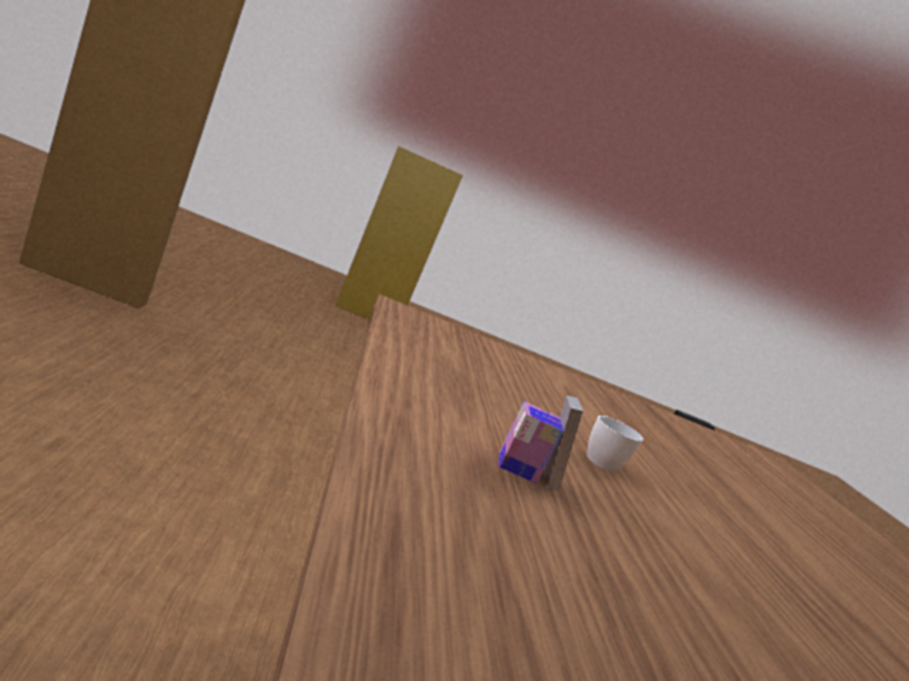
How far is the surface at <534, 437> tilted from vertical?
0 deg
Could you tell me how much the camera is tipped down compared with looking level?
13 deg
